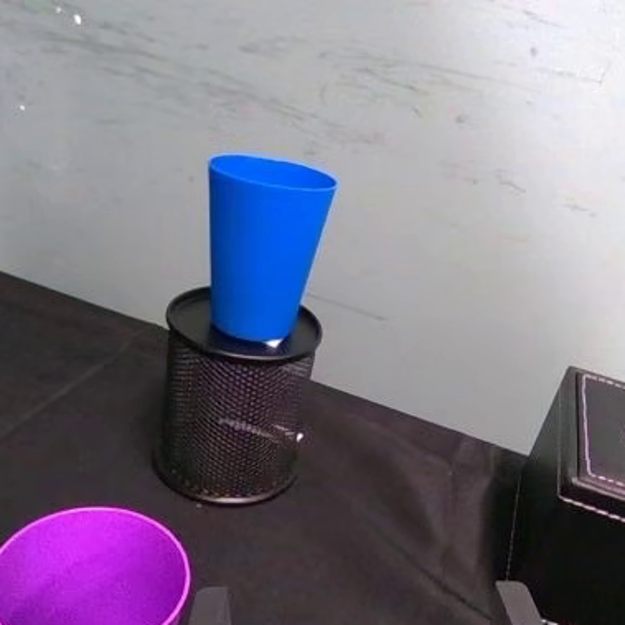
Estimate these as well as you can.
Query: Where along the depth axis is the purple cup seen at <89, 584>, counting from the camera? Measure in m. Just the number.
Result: 0.245
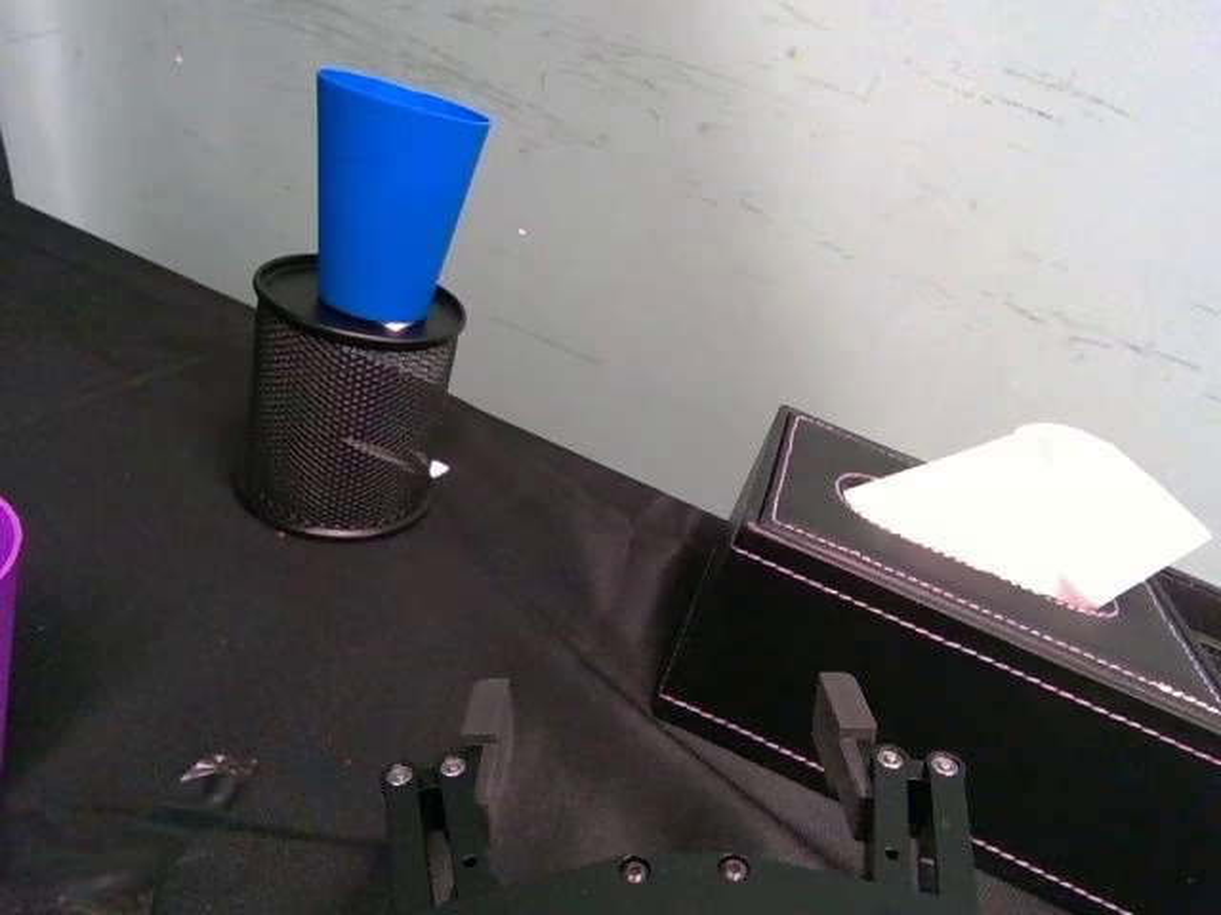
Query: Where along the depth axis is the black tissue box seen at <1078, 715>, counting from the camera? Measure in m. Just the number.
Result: 0.238
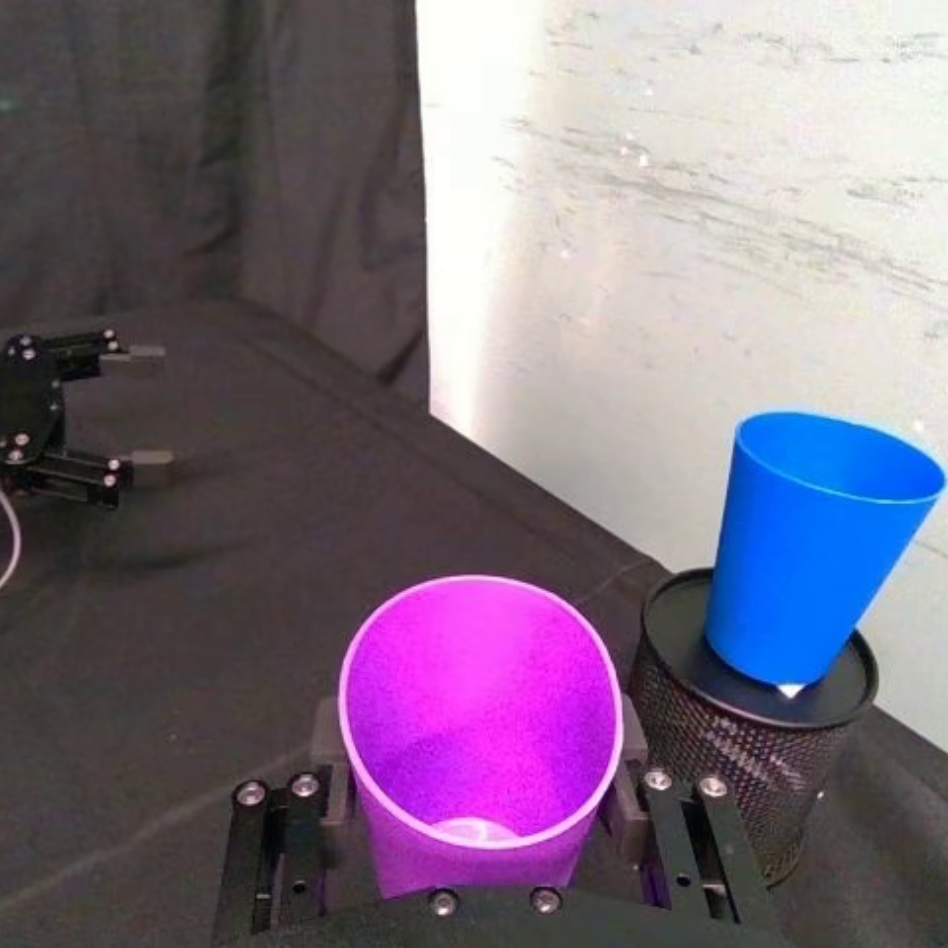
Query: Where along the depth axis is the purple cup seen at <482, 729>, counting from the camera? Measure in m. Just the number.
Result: 0.177
